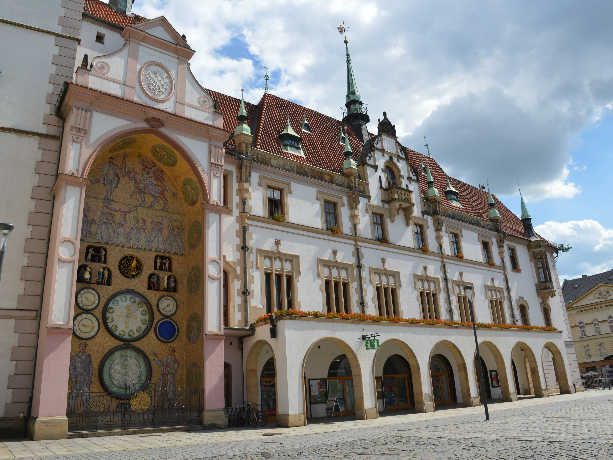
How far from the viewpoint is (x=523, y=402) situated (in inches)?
1017

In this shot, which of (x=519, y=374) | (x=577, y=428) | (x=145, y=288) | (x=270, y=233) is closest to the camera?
(x=577, y=428)

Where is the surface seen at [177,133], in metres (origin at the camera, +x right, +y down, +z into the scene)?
(-5.36, -4.01, 19.46)

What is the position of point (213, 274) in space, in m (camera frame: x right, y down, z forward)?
(-3.71, 1.78, 18.60)

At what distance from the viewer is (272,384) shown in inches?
822

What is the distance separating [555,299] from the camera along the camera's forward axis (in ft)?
129

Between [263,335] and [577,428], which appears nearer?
[577,428]

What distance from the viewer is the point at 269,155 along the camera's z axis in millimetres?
24050

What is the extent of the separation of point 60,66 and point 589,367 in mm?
64474

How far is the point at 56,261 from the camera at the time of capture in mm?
15165

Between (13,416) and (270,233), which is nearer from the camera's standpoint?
(13,416)

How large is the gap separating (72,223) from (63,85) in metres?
5.96

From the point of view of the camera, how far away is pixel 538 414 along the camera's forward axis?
1757 cm

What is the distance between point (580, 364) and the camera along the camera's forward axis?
60.2 meters

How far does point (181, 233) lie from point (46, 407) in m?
8.65

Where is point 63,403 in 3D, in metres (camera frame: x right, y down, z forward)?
(-7.33, 5.25, 14.08)

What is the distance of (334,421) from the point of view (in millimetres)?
19193

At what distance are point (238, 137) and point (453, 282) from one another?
17421 millimetres

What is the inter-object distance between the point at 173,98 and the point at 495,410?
63.6 ft

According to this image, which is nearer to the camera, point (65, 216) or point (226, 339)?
point (65, 216)

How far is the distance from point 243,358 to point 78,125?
1126 centimetres

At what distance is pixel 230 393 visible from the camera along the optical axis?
19.4 metres

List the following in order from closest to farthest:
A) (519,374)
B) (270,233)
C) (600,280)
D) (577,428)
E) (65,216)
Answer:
(577,428) → (65,216) → (270,233) → (519,374) → (600,280)
